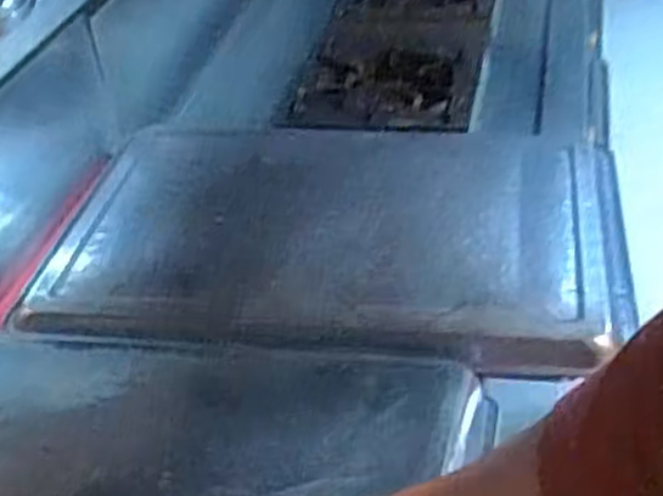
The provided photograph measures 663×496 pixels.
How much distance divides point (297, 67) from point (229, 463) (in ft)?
5.09

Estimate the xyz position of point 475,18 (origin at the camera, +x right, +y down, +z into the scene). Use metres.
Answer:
(0.263, -0.420, 1.732)

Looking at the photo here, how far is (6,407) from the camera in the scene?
2.841 feet

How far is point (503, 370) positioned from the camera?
926 millimetres

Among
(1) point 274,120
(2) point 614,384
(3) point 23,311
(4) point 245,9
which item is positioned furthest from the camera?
(4) point 245,9

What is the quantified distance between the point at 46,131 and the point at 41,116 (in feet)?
0.09

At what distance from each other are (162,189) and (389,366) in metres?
0.43

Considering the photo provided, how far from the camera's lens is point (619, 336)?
0.95 meters

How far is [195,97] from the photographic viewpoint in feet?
6.25

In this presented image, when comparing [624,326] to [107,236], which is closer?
[624,326]

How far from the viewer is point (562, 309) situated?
3.194ft

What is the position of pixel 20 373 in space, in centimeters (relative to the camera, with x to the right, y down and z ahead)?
(-29.9, 12.1, 90.8)

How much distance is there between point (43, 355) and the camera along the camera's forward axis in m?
0.93

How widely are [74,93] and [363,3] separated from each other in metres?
0.55

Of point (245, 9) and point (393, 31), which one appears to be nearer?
point (393, 31)

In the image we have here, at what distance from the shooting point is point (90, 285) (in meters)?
1.08

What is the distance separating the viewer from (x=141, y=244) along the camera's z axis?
1086 mm

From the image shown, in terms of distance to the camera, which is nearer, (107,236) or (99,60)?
(107,236)

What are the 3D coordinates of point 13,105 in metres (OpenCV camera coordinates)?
(-0.431, -0.194, 1.283)

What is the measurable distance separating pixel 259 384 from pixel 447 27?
0.98 metres

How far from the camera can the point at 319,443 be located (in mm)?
867

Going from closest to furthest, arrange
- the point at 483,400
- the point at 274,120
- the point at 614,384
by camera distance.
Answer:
the point at 614,384 < the point at 483,400 < the point at 274,120

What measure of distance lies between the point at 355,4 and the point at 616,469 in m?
1.36
